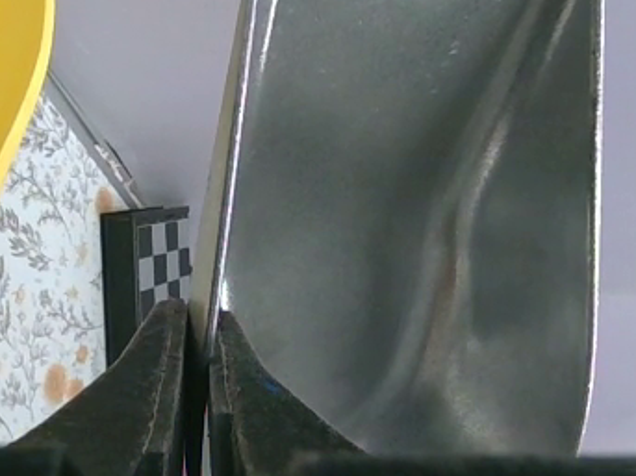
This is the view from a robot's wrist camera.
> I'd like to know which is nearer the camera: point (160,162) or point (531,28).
Point (531,28) sits closer.
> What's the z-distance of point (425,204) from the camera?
Its depth is about 0.179 meters.
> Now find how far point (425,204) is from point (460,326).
Roughly 0.030 meters.
